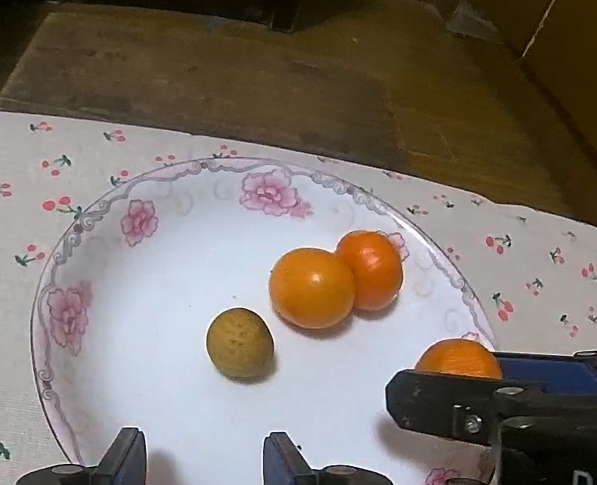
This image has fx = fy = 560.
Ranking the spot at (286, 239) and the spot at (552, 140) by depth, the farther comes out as the spot at (552, 140).
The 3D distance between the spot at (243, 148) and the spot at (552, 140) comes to 867 millimeters.
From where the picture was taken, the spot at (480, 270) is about 314 millimeters away.
